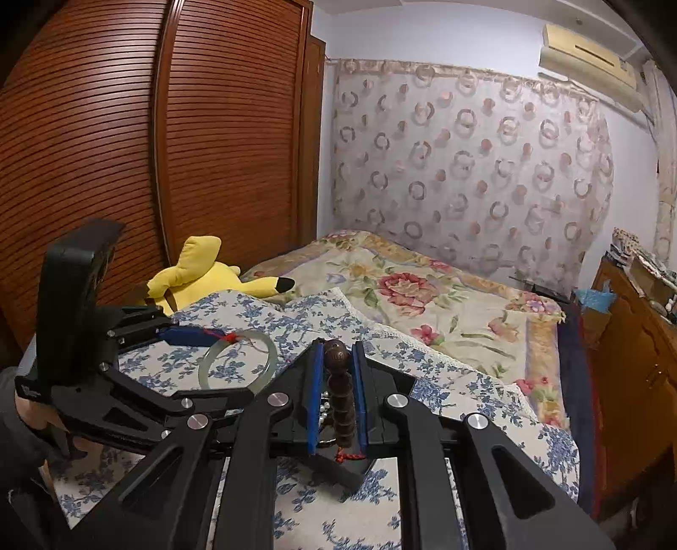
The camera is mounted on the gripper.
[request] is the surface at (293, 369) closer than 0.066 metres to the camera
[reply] No.
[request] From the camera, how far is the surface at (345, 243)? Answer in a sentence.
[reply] From the lens, the surface at (345, 243) is about 135.5 centimetres away.
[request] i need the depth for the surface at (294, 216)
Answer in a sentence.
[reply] The surface at (294, 216) has a depth from the camera of 134.9 centimetres.
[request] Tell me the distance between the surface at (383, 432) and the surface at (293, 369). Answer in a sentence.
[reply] The surface at (293, 369) lies at a distance from the surface at (383, 432) of about 5.0 centimetres.
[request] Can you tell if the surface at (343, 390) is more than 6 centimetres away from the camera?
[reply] Yes.
